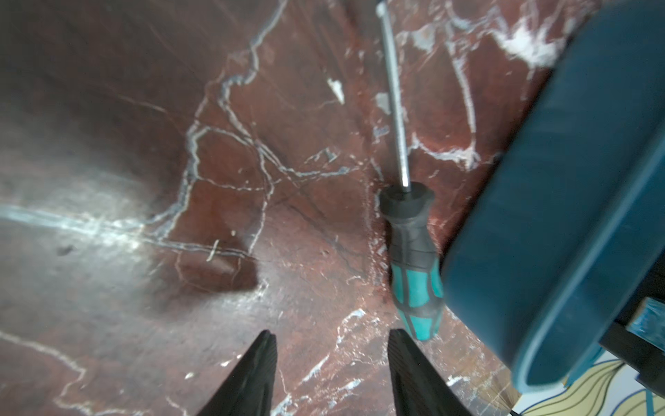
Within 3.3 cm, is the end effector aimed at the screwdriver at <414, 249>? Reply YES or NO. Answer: NO
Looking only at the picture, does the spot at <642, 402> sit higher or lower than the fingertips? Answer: lower
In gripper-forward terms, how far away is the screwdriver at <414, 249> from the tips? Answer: 3.3 cm
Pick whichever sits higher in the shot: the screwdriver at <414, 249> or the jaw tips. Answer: the screwdriver at <414, 249>
